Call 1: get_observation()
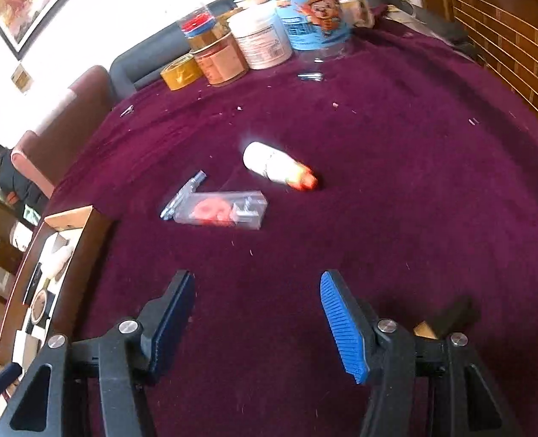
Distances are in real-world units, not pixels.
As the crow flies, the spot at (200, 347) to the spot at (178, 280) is 10 centimeters.
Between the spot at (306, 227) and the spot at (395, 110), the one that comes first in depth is the spot at (306, 227).
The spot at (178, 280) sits 10 centimeters from the camera.
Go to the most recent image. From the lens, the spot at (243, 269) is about 20 centimeters away.
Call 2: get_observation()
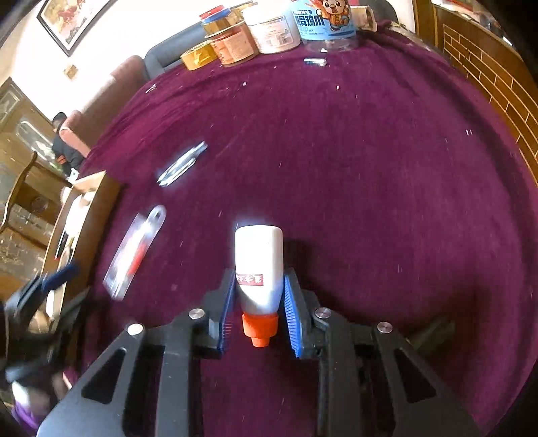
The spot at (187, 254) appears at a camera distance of 16 centimeters.
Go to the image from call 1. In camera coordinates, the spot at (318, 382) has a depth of 13 centimeters.
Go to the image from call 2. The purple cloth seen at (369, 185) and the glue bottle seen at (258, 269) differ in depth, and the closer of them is the glue bottle.
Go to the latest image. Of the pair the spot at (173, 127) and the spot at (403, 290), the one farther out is the spot at (173, 127).
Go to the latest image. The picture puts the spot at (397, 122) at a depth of 14 centimeters.
